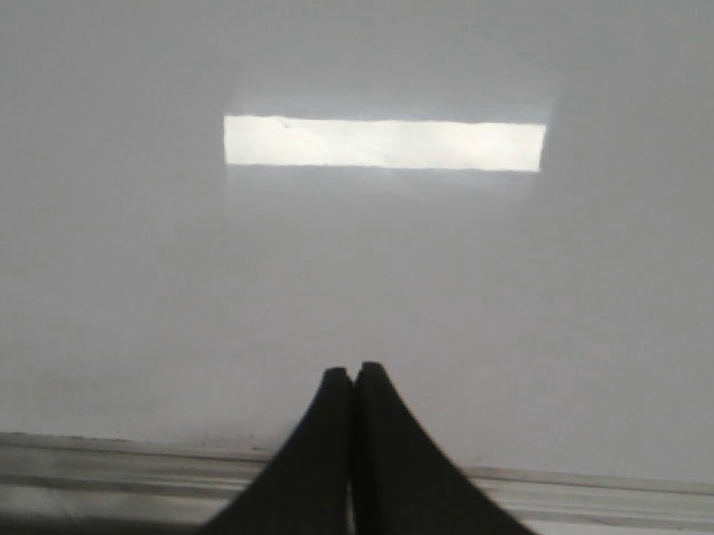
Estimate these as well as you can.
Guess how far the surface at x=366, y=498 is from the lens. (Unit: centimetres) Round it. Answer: Around 9 cm.
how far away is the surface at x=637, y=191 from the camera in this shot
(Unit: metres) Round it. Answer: Close to 0.26 m.
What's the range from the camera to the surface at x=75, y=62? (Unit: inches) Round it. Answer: Roughly 10 in from the viewpoint.
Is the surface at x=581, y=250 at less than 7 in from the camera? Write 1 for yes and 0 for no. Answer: 0
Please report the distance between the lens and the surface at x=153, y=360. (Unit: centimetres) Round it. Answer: The depth is 27 cm.
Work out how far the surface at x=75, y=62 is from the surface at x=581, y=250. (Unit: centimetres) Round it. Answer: That's roughly 25 cm.
